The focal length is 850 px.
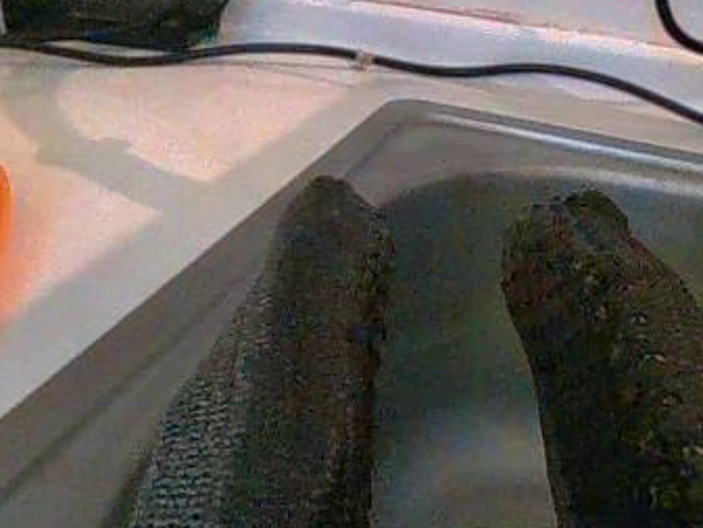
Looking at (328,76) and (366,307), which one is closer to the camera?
(366,307)

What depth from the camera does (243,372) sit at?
0.068 meters

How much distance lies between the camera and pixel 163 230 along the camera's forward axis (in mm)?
326

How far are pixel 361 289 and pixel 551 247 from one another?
24mm

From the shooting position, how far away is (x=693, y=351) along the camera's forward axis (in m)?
0.069

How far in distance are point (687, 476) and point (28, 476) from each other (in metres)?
0.185

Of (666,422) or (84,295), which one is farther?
(84,295)

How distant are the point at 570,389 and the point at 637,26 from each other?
424 mm

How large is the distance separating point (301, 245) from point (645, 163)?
34.7 cm

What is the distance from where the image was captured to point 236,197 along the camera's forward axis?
0.354m

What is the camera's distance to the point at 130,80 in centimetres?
46.8

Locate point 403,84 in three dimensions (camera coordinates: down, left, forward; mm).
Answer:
(-105, -30, 477)

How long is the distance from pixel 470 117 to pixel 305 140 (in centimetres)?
8.9

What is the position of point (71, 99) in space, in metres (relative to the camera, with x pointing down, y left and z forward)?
(-0.088, 0.148, 0.439)

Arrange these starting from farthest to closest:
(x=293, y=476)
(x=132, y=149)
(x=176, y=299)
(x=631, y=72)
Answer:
(x=631, y=72) > (x=132, y=149) > (x=176, y=299) > (x=293, y=476)

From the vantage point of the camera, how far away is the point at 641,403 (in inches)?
2.68

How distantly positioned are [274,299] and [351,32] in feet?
1.483

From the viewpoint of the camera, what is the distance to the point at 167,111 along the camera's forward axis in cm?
43.0

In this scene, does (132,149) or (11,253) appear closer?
(11,253)

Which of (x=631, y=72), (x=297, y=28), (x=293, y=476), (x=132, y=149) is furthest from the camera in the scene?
(x=297, y=28)

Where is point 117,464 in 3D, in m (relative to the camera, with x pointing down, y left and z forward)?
(0.049, 0.058, 0.218)

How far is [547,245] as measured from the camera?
0.093 meters

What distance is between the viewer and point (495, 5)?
478 mm
